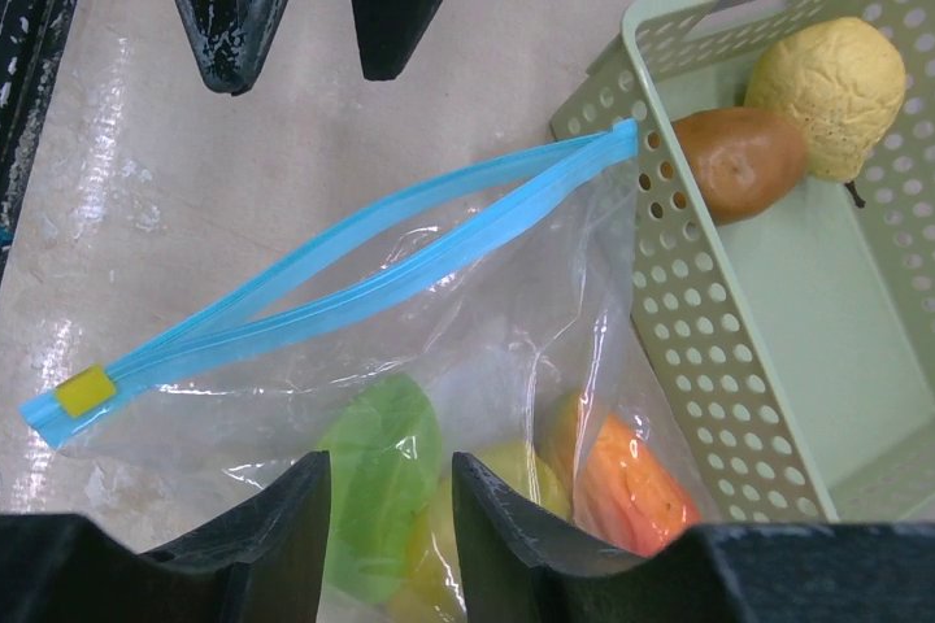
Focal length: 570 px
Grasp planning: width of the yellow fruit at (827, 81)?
75 mm
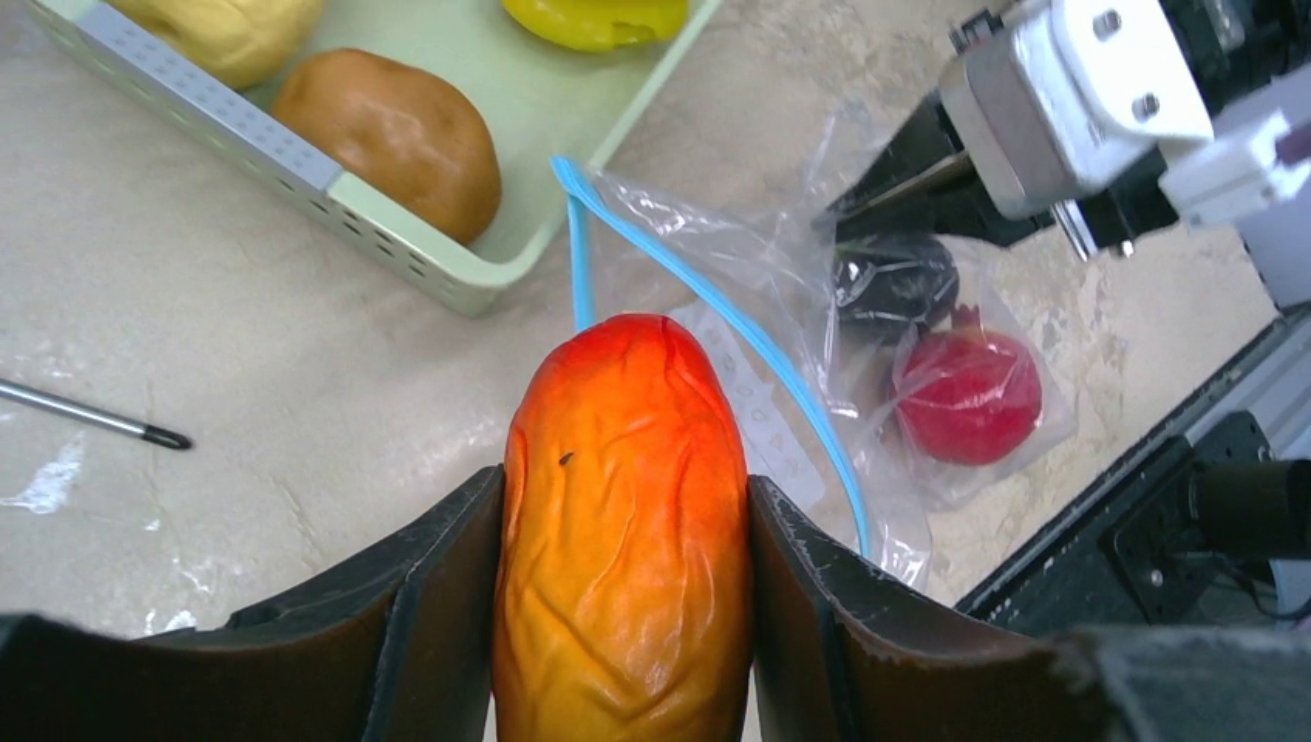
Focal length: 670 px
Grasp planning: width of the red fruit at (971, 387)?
71 mm
